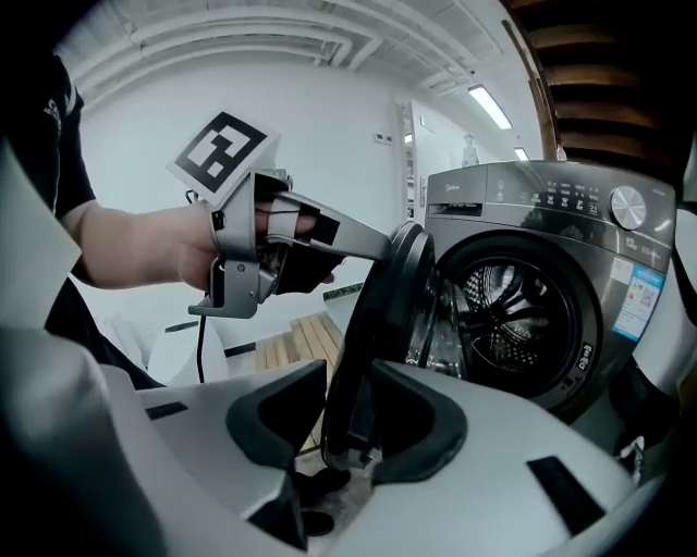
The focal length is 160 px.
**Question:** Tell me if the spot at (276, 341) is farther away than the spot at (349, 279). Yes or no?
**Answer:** No

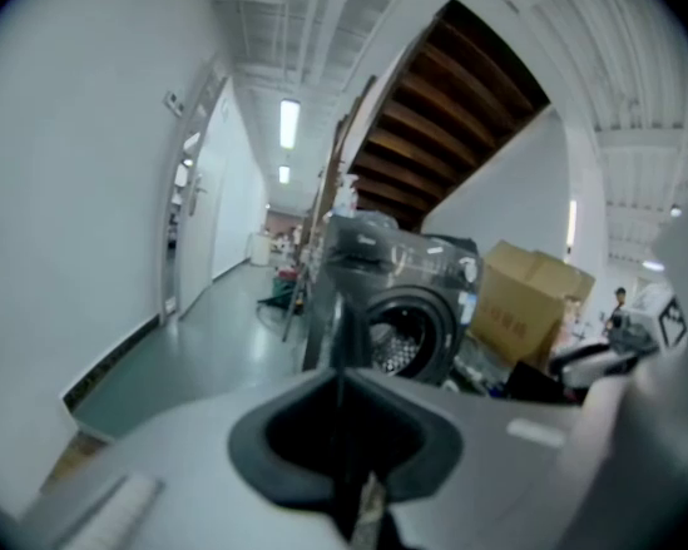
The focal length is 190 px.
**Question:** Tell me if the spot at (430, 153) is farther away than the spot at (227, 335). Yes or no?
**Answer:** Yes

